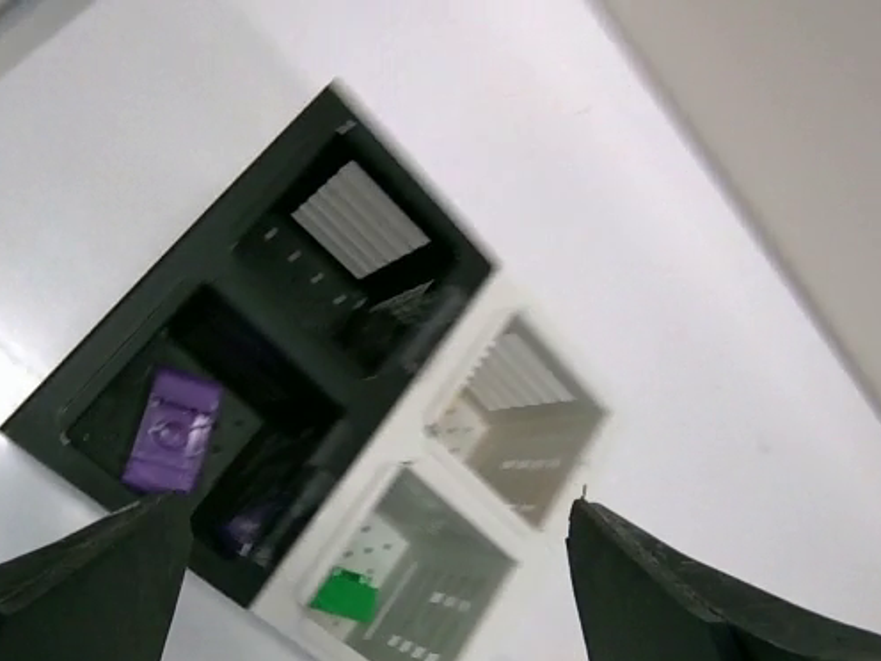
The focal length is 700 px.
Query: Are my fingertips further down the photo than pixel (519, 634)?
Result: no
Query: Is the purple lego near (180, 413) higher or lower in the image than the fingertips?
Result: higher
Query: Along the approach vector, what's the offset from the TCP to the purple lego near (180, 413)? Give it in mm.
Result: 141 millimetres
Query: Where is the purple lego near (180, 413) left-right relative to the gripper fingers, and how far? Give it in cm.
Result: left 10.4 centimetres
